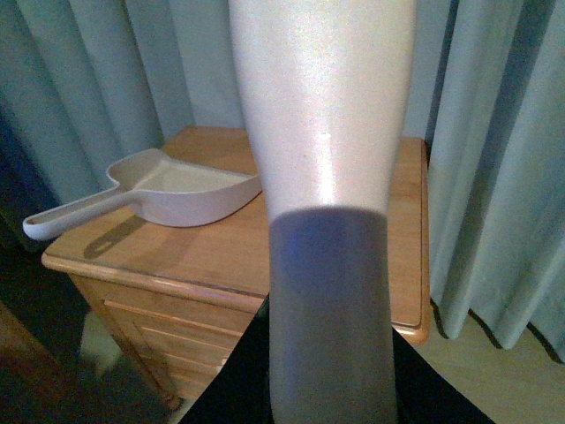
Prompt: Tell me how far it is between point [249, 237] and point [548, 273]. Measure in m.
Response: 0.566 m.

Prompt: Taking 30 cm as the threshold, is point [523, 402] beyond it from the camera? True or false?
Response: True.

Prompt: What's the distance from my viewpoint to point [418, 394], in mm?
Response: 63 mm.

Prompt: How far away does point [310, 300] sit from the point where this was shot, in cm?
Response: 6.3 cm.

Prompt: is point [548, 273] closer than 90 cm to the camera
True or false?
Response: True.

